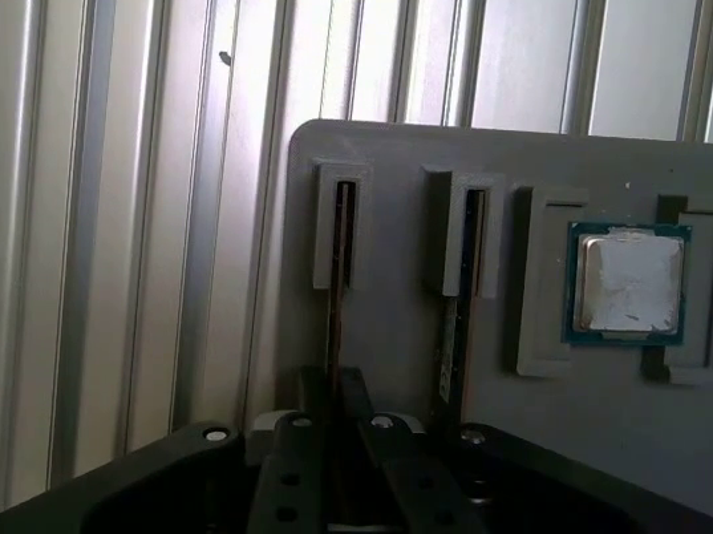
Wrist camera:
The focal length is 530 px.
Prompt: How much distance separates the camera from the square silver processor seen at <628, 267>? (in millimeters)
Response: The depth is 156 mm.

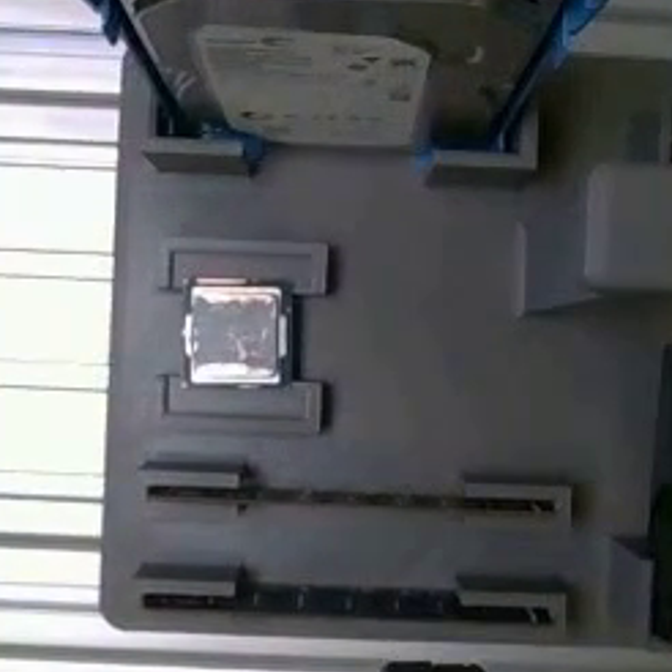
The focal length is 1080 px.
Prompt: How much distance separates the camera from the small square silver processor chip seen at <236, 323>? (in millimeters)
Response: The depth is 363 mm.

